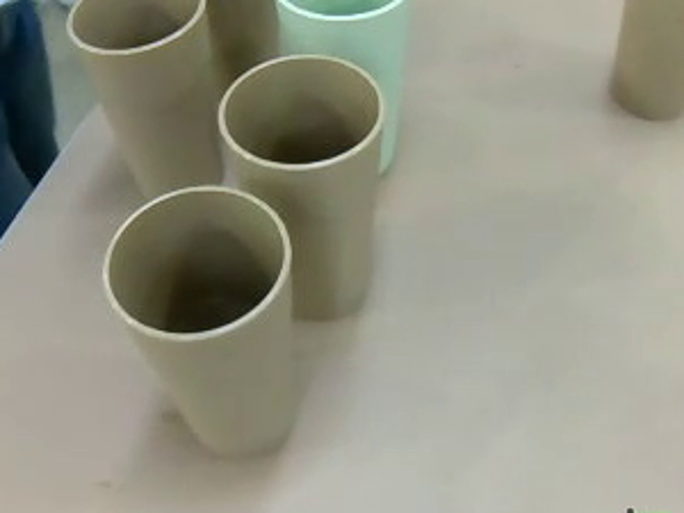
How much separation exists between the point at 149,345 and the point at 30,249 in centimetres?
27.6

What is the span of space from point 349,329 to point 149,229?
0.18m

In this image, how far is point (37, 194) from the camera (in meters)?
0.62

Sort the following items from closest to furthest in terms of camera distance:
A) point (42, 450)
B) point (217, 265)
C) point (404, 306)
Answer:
1. point (217, 265)
2. point (42, 450)
3. point (404, 306)

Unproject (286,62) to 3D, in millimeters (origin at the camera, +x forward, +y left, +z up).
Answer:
(459, 31, 110)

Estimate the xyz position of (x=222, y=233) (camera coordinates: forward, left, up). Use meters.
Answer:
(0.422, 0.061, 0.012)

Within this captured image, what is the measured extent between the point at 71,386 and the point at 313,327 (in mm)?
165

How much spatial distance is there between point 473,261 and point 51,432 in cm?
30.7

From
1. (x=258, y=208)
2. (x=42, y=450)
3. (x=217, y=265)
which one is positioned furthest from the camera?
(x=42, y=450)

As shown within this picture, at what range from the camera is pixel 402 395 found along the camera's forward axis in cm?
51.1

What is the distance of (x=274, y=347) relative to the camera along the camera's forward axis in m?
0.40

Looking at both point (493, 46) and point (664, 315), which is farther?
point (493, 46)

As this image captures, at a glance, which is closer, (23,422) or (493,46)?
(23,422)

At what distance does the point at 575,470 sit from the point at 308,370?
0.18 meters

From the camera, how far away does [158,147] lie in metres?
0.55

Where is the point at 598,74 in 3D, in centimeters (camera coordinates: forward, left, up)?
(68.4, -22.2, 15.9)

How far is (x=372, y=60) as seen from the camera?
20.28 inches

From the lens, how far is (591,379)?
51.3cm

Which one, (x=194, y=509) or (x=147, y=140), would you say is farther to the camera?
(x=147, y=140)

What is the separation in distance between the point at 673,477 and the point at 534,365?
4.53 inches

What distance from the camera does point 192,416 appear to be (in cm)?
43.9

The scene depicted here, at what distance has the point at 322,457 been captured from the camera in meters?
0.49

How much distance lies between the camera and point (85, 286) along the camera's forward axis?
56.9 cm
